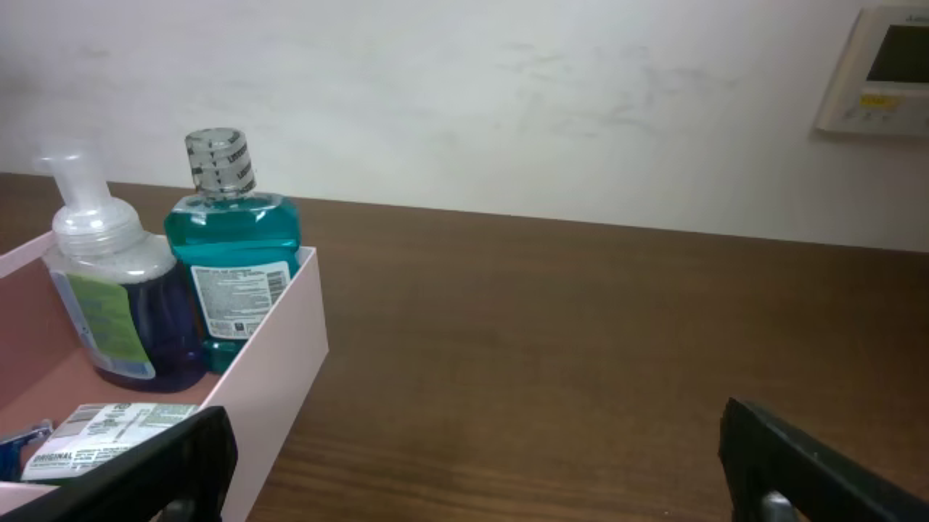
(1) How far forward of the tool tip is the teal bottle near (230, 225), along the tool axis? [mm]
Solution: 190mm
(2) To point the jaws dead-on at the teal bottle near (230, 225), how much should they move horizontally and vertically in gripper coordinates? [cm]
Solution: 13.8cm left and 2.6cm down
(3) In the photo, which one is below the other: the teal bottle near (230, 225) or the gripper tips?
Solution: the gripper tips
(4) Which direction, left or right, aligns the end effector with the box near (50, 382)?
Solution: left
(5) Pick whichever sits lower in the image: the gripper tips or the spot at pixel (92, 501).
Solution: the spot at pixel (92, 501)
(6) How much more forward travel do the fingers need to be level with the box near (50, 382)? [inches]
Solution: 7.5in
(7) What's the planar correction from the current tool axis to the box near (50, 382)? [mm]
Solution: 292mm left and 145mm down
